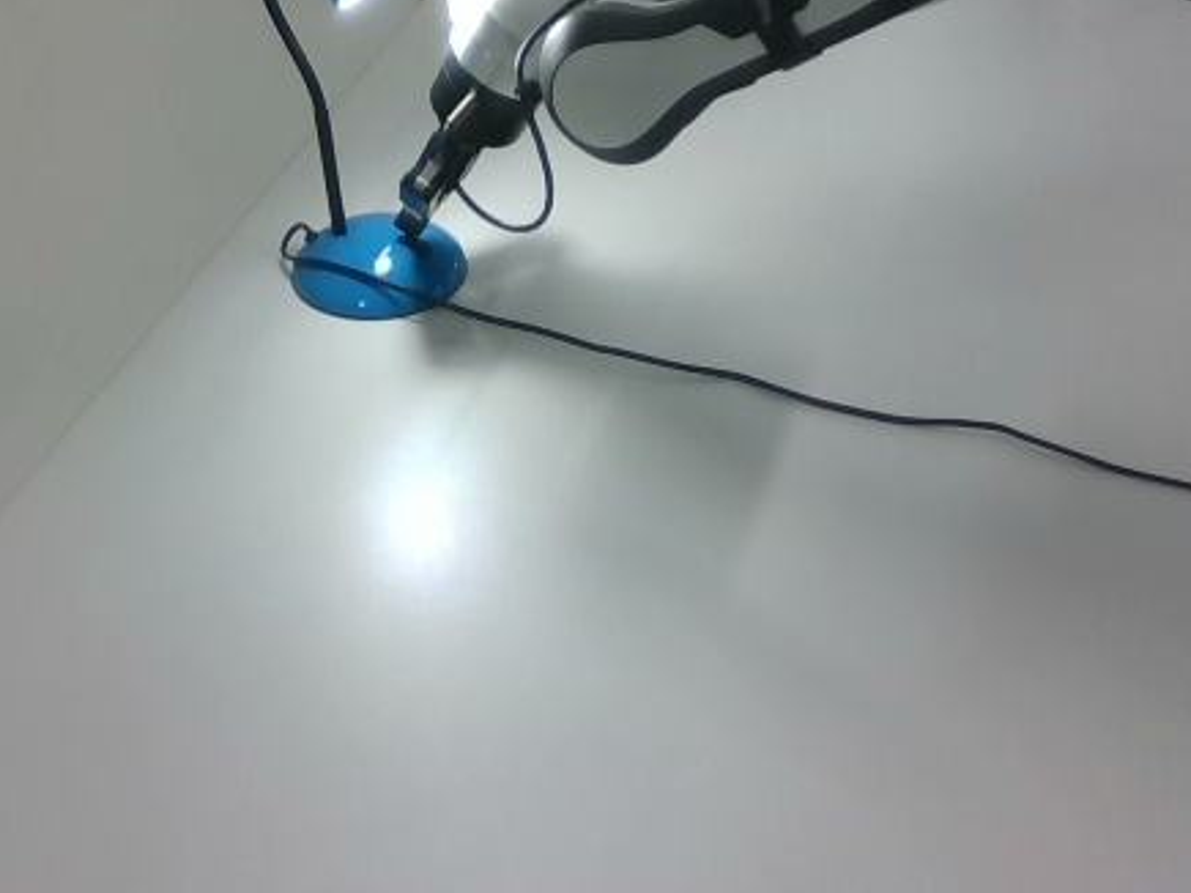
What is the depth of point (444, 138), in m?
1.195
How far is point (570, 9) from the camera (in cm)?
109.5
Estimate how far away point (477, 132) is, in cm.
118.3
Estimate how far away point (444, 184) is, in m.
1.246
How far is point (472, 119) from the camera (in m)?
1.176
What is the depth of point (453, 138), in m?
1.192
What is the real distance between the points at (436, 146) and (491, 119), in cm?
5.0
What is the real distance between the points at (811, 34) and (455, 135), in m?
0.312
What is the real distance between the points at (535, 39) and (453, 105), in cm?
9.0
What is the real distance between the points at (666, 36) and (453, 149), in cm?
25.2
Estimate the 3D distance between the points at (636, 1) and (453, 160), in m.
0.227
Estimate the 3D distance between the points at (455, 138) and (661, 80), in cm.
23.4
